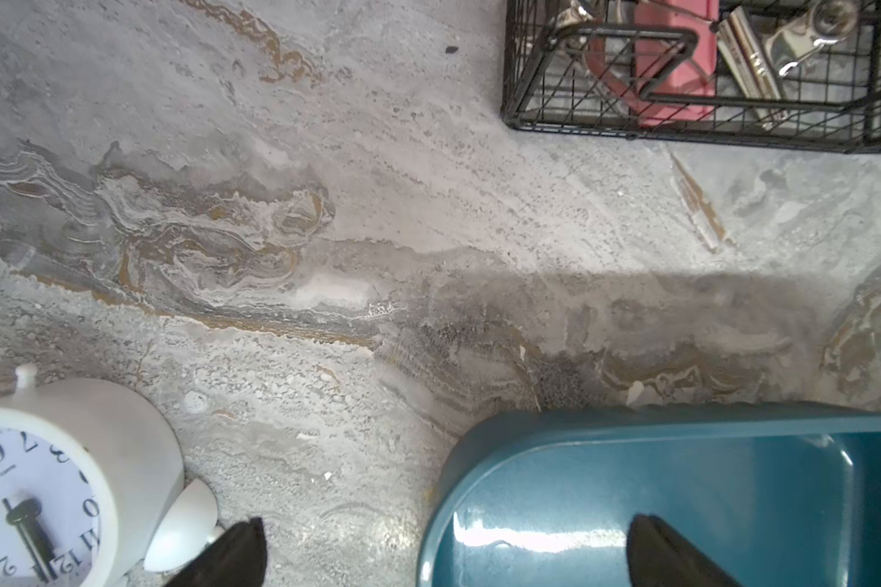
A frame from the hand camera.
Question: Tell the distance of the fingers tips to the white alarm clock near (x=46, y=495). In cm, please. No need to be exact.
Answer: 17

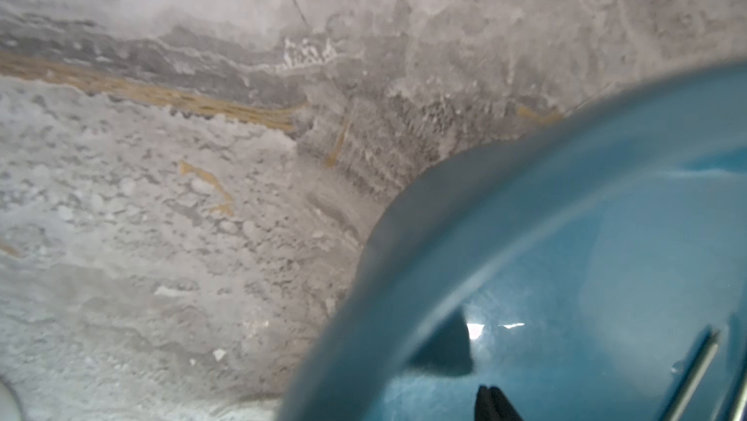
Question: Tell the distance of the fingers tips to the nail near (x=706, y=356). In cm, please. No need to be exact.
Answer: 10

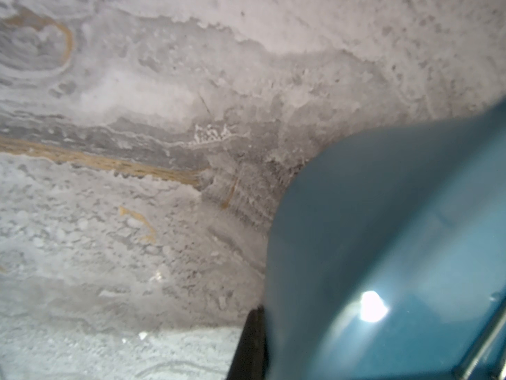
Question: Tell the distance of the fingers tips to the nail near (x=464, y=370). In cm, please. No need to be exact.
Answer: 11

